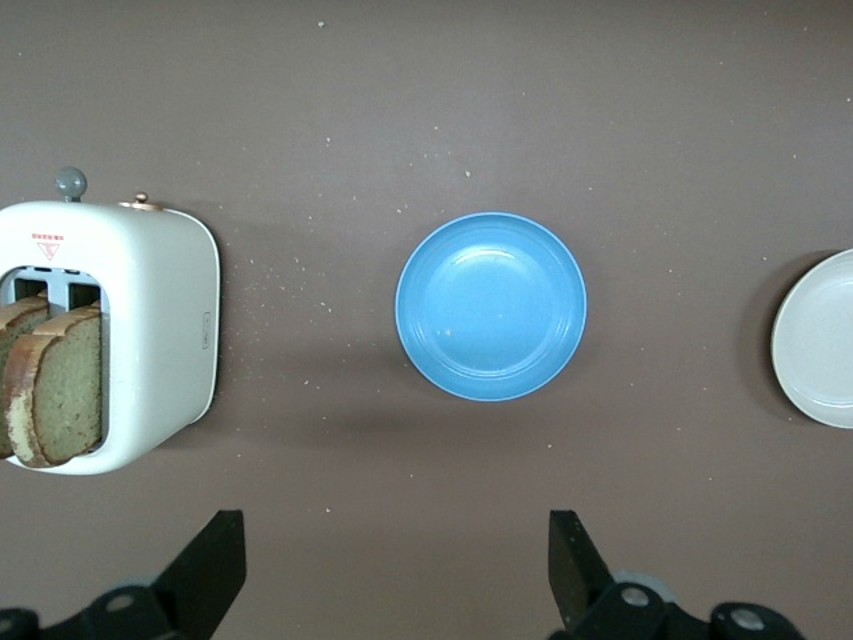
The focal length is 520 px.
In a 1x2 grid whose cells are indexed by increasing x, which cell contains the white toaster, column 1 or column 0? Column 0
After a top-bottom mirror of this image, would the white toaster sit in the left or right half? Left
